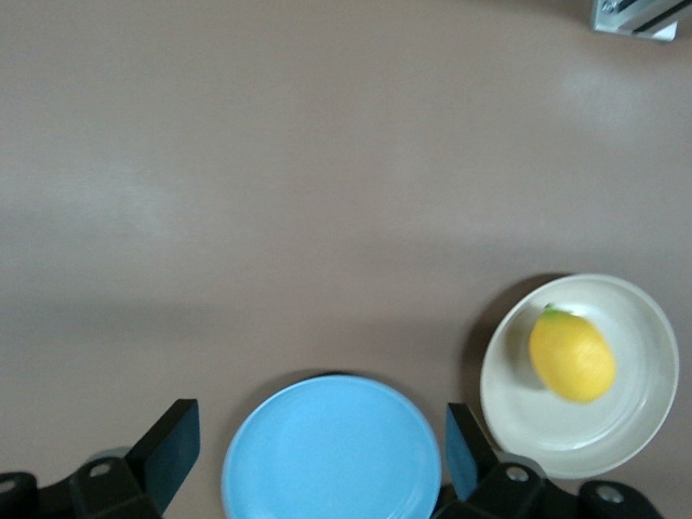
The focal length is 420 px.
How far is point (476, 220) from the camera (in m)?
0.40
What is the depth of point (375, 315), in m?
0.40
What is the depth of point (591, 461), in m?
0.41
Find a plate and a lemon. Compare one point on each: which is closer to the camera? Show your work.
Plate: pixel (577, 440), depth ~ 41.1 cm
Lemon: pixel (573, 359), depth ~ 34.6 cm
Depths: 34.6 < 41.1
Answer: lemon
